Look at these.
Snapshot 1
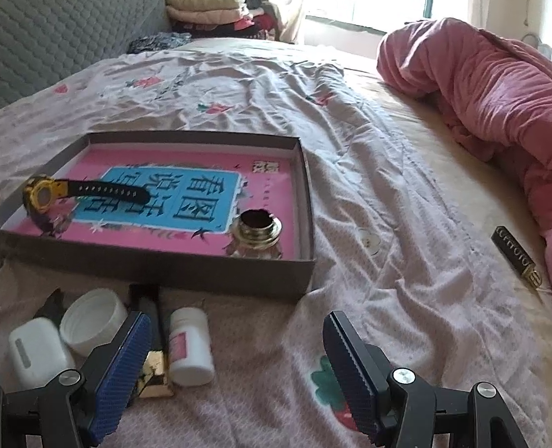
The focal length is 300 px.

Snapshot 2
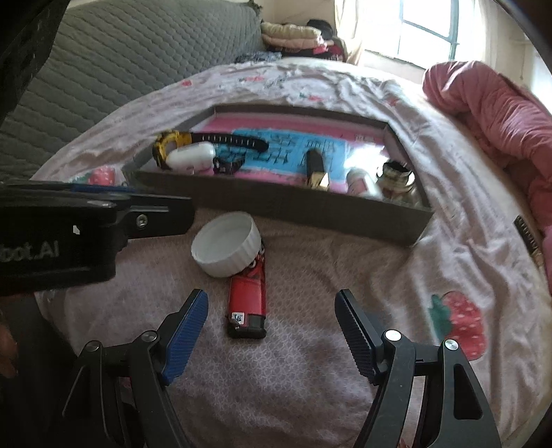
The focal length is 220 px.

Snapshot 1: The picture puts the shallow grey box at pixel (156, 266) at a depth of 7.8 inches.
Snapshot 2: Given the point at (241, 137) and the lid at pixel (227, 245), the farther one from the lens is the point at (241, 137).
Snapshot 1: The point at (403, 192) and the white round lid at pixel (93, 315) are 13.0 inches apart.
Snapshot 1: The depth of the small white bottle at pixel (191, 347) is 6.4 inches.
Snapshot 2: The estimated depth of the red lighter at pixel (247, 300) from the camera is 5.0 inches.
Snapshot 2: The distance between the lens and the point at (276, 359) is 4.2 inches.
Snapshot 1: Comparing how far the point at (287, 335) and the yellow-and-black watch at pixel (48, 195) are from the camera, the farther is the yellow-and-black watch at pixel (48, 195).
